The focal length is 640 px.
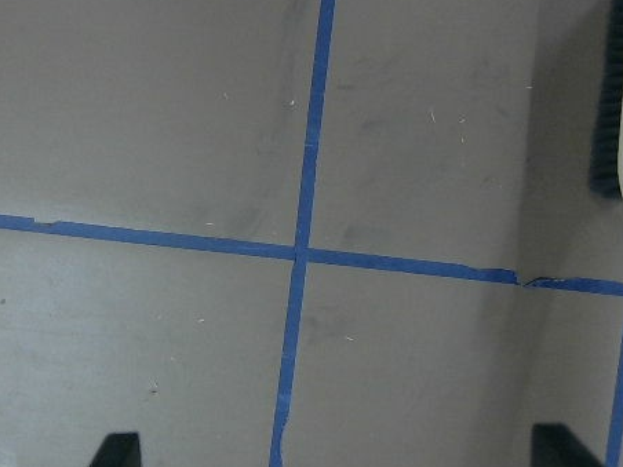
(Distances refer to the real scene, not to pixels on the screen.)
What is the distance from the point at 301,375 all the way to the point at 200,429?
0.268 ft

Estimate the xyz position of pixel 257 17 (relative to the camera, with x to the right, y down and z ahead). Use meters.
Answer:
(-0.038, -0.151, 0.440)

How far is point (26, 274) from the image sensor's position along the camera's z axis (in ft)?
1.466

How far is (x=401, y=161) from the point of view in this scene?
450 millimetres

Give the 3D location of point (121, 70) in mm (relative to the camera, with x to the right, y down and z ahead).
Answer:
(-132, -114, 439)

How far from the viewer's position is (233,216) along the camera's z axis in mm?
449

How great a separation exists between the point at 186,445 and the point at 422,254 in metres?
0.217

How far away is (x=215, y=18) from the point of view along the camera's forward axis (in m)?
0.439

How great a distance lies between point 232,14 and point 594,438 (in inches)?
15.55

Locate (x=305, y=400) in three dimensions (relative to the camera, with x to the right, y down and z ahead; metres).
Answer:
(-0.005, 0.119, 0.460)

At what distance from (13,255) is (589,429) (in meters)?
0.428

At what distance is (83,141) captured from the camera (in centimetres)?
44.1

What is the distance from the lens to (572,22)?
0.447m

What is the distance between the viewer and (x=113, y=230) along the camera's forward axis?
44.7 centimetres

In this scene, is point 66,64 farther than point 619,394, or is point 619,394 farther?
point 619,394

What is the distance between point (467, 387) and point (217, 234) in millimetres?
208

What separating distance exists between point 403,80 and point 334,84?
48 millimetres

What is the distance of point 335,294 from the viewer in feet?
1.494

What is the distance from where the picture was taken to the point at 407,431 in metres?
0.464
